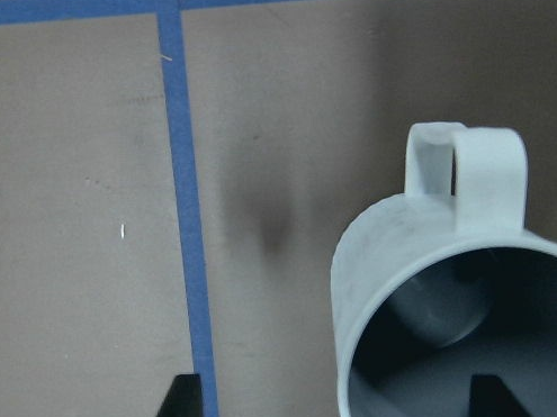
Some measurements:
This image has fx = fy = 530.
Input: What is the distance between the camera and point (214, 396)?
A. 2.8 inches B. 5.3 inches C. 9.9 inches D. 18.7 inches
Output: C
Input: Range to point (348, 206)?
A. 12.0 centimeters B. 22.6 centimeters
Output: B
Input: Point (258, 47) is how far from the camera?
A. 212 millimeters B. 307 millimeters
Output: A
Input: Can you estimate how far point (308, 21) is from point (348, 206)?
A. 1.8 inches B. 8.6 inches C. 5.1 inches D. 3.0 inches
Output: D
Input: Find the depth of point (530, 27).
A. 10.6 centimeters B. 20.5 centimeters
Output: B
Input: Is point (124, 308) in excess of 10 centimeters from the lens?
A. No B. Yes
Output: B
